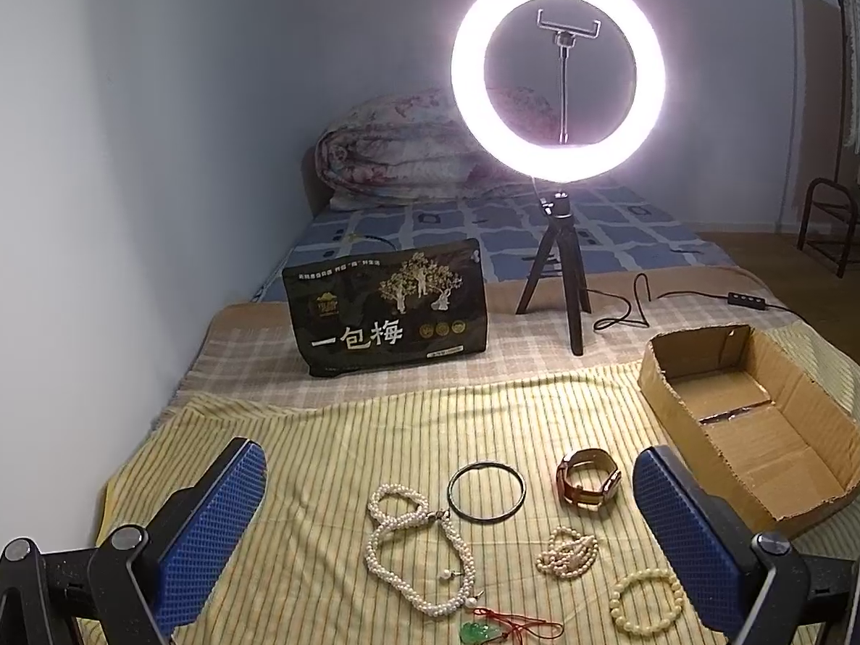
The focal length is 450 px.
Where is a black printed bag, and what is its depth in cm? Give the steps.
Pixel: (386, 318)
Edge pixels: (290, 323), (486, 295)
Size in pixels = sqrt((486 - 290)^2 + (323 - 295)^2) = 198 px
True size: about 24.2 cm
Distance = focal length * true size / size in pixels = 450 * 24.2 / 198 = 55.0 cm
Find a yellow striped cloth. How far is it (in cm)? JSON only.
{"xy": [314, 441], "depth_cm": 44.5}
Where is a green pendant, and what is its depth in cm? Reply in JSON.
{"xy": [477, 631], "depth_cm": 26.5}
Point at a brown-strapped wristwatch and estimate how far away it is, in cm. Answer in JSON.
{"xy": [589, 481], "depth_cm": 37.7}
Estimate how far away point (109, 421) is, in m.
0.388
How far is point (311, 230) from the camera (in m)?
1.161
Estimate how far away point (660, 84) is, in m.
0.445
